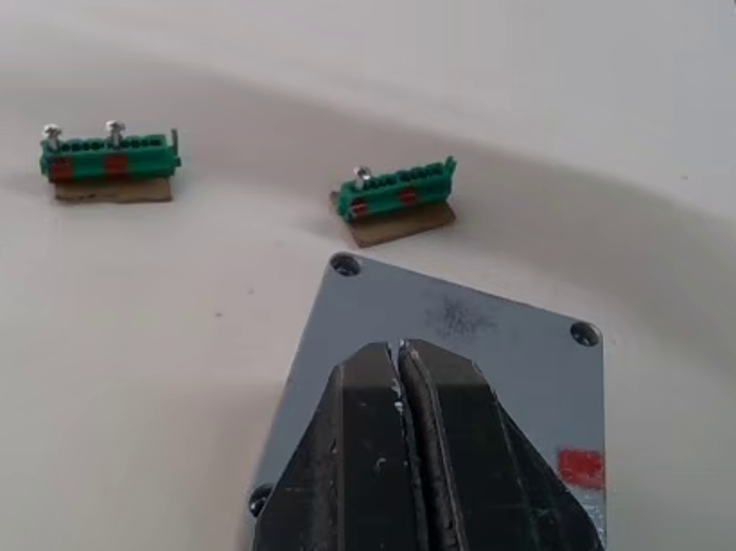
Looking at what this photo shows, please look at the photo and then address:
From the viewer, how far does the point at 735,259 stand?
12.03 inches

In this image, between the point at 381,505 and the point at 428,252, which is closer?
the point at 381,505

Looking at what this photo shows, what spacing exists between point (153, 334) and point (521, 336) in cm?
11.3

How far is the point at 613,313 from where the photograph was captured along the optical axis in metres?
0.267

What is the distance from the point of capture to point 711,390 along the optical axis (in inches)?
9.94

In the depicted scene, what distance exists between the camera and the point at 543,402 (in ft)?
0.535

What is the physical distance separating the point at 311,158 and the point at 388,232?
0.162 feet

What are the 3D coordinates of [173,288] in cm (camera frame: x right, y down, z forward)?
(-6.5, 0.4, 23.2)

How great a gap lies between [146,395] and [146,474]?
25mm

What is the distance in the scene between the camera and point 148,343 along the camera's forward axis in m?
0.216

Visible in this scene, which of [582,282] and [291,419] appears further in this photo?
[582,282]

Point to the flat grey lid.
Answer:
(481, 349)

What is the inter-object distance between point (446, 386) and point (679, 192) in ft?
0.951

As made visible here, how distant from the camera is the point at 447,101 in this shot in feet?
1.100

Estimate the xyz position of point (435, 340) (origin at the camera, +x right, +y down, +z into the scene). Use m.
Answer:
(0.016, 0.016, 0.170)

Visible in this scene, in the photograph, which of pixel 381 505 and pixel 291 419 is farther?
pixel 291 419

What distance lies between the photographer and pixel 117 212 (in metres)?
0.250

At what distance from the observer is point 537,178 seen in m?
0.312
